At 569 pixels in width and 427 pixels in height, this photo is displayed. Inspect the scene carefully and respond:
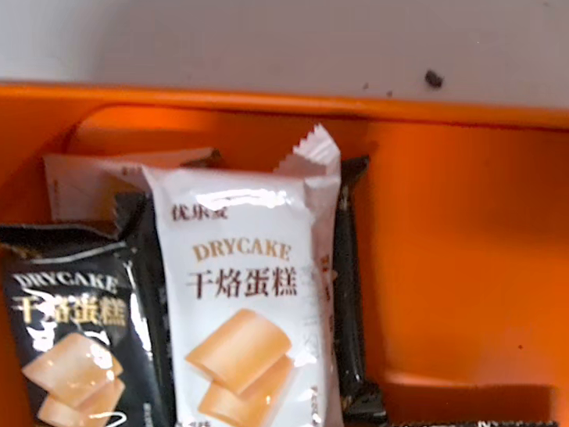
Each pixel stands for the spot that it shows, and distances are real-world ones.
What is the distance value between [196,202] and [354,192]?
0.047m

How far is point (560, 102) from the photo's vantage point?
0.148 meters

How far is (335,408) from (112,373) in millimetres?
64

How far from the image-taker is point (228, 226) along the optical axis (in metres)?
0.144

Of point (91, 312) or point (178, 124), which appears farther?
point (178, 124)

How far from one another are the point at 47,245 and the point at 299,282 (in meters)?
0.067

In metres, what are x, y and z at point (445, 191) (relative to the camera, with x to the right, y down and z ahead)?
(0.050, -0.006, 0.156)

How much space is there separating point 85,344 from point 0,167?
1.91 inches

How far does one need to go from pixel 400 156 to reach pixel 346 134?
0.058 feet

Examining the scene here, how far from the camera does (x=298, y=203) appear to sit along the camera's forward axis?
0.446 ft

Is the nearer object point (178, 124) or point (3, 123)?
point (3, 123)

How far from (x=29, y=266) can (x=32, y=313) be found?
13 millimetres

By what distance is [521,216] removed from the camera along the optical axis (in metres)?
0.151

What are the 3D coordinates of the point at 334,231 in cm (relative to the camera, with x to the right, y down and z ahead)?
(1.6, 0.5, 15.1)

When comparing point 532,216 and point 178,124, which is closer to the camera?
point 532,216

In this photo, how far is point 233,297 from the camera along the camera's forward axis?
0.473 ft

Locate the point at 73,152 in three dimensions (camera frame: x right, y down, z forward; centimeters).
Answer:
(-6.3, -1.6, 18.1)

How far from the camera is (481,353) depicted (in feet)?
0.514

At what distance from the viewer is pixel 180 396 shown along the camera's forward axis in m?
0.149

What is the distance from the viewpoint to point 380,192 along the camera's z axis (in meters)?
0.162

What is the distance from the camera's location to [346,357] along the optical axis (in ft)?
0.498
